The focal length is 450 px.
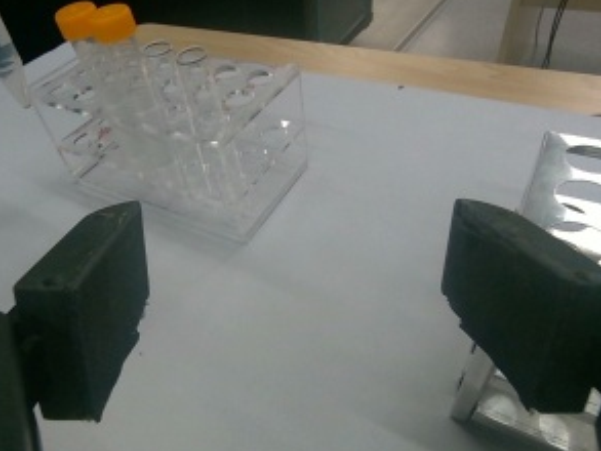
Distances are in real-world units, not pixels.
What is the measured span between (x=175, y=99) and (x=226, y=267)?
97 mm

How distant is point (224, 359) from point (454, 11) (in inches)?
94.32

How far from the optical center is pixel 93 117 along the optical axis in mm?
252

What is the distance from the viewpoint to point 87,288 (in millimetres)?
70

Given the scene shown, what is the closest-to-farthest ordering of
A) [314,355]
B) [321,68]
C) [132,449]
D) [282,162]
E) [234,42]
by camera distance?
[132,449], [314,355], [282,162], [321,68], [234,42]

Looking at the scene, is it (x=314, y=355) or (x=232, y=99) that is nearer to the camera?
(x=314, y=355)

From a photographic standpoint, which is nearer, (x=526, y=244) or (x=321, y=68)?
(x=526, y=244)

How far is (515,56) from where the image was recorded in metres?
1.549

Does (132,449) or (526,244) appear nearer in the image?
(526,244)

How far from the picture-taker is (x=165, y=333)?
0.725ft

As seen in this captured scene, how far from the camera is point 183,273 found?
24.8 centimetres

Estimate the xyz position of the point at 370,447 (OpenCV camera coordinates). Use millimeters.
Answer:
(27, 88, 178)

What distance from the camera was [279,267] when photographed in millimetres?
247

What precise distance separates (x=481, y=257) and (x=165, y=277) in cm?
19.4

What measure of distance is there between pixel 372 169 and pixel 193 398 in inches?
7.21

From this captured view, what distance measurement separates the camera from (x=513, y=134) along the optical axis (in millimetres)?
315

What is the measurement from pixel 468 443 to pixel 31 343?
169 millimetres

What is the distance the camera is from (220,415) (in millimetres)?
190

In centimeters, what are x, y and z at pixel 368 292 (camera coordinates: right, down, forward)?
(3.4, 3.4, 23.2)

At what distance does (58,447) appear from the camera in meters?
0.182

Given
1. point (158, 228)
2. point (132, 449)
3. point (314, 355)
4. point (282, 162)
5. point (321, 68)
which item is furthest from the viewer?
point (321, 68)

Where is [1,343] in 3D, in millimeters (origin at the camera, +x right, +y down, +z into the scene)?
(-44, 17, 61)

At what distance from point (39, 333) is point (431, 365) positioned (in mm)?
172
